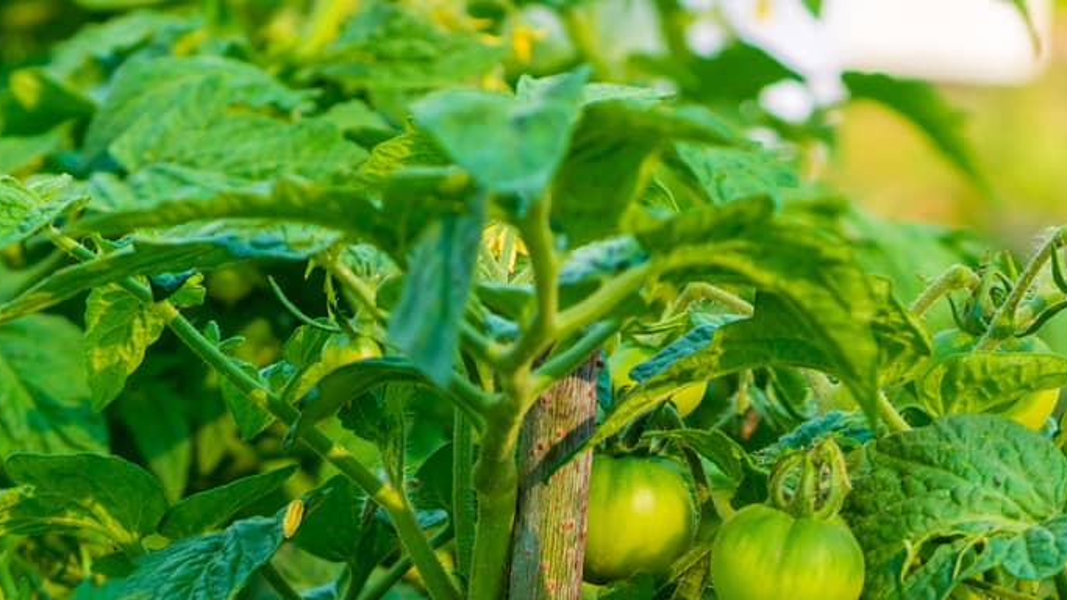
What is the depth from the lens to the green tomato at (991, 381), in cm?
254.1
